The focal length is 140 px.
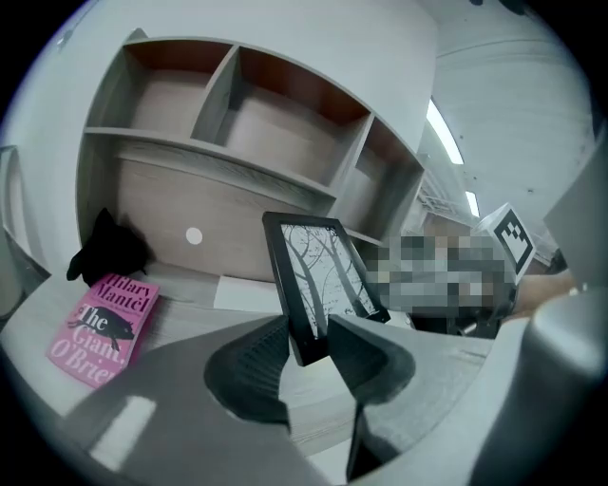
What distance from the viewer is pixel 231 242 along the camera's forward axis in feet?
1.248

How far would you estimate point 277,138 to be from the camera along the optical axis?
311 mm

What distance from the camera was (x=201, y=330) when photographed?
0.230 metres

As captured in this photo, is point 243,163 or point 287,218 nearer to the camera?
point 287,218

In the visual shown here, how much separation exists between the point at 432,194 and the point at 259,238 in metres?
4.565

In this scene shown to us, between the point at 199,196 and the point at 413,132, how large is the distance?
779 millimetres

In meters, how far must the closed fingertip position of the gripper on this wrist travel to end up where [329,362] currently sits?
0.278

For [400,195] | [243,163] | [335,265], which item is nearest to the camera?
[335,265]

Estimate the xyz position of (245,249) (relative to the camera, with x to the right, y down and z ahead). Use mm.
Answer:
(-174, 13, 402)

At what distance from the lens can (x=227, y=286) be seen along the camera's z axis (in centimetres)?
37.1

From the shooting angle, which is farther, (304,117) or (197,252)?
(197,252)

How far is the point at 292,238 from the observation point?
0.135m

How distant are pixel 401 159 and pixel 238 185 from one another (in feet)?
1.570

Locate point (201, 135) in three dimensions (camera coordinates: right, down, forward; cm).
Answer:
(-19.4, -20.7, 19.5)

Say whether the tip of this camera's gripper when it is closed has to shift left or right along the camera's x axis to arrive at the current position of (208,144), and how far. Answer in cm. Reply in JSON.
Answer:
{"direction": "left", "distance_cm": 16.5}

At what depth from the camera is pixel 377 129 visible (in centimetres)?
27.6

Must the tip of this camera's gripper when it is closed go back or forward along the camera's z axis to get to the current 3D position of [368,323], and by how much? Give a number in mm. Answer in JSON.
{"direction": "back", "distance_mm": 29}

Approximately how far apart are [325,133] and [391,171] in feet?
0.907

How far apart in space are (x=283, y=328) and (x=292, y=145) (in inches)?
15.68

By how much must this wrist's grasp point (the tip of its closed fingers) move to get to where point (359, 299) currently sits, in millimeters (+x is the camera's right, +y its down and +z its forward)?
(44, -1, 17)

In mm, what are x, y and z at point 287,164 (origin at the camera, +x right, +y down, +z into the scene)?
(-46, -212, 346)

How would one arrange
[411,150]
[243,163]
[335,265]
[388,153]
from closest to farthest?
[335,265] → [243,163] → [411,150] → [388,153]

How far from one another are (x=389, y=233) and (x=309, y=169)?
31.8cm

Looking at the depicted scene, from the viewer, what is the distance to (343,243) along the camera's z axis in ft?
0.500

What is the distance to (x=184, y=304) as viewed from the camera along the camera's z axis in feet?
0.860

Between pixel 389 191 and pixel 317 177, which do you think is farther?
pixel 389 191

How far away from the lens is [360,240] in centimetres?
52.1
